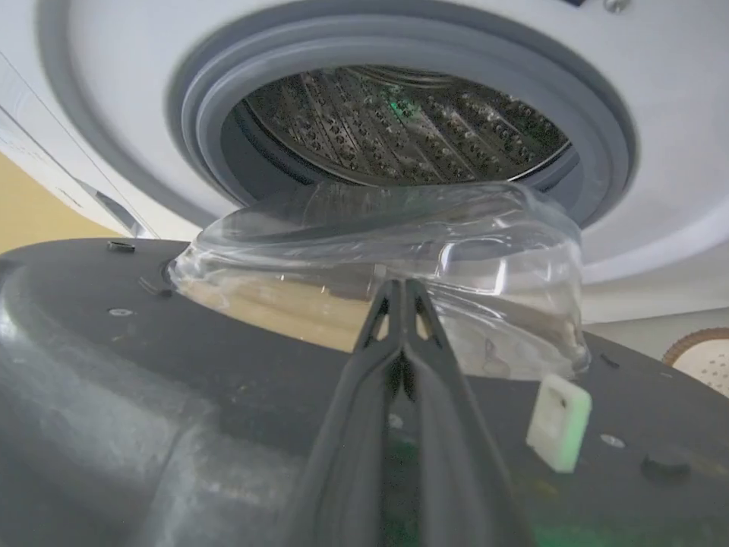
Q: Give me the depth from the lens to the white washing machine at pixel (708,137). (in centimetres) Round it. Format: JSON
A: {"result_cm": 18}
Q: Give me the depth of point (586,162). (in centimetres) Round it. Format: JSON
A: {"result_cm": 22}
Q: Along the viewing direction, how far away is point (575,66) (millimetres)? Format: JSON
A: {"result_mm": 159}
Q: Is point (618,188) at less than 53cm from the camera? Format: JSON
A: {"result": true}
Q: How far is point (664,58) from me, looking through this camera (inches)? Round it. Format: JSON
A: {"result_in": 6}
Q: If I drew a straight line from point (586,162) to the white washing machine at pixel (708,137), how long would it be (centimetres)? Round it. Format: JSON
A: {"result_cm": 6}
